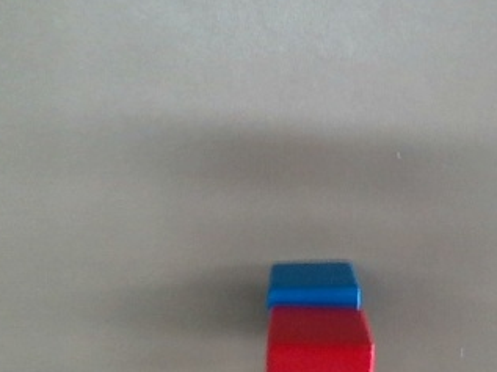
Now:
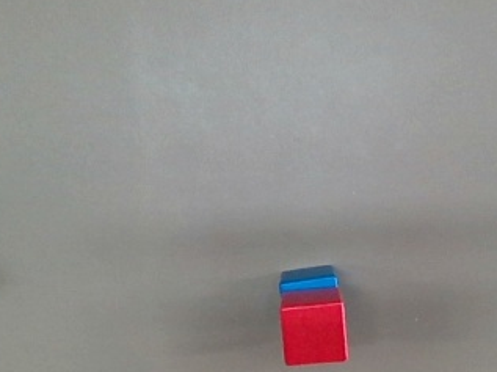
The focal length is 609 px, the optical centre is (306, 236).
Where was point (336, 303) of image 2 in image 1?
[360, 345]
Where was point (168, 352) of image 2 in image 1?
[89, 362]
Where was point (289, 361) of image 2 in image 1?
out of view
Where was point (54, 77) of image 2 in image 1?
out of view
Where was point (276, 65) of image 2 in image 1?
out of view
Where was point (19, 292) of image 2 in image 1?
out of view
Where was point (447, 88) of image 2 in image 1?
out of view
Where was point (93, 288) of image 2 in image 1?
out of view
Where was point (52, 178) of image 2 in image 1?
out of view
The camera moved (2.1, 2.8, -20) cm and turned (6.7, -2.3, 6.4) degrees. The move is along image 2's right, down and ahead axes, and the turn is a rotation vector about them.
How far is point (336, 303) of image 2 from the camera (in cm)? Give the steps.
Same point in image 1: (360, 345)
Lens distortion: small
Without the rotation = (360, 345) rotated by (-6.7, 2.3, -6.4) degrees = (403, 413)
Shift in y = 413 - 303 = 110 px
Pixels from centre = 413 - 236 = 177 px
Depth = (focal length * move down - pixels from centre * move ahead) / shift = (609 * 2.8 - 177 * (-20)) / 110 = (1705.2 - (-3540)) / 110 = 5245.2 / 110 = 47.7 cm
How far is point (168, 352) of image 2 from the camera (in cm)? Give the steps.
Same point in image 1: (89, 362)
Lens distortion: small
Without the rotation = (89, 362) rotated by (-6.7, 2.3, -6.4) degrees = (129, 459)
Shift in y = 459 - 352 = 107 px
Pixels from centre = 459 - 236 = 223 px
Depth = (focal length * move down - pixels from centre * move ahead) / shift = (609 * 2.8 - 223 * (-20)) / 107 = (1705.2 - (-4460)) / 107 = 6165.2 / 107 = 57.6 cm
